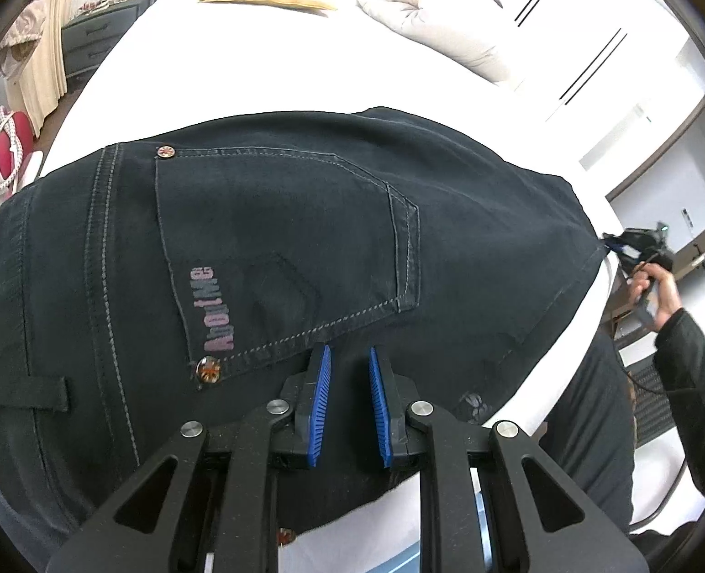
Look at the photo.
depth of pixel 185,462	5.2cm
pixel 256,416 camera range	7.3cm
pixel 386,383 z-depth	9.3cm
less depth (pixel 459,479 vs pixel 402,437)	pixel 459,479
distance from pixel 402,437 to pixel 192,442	5.9cm
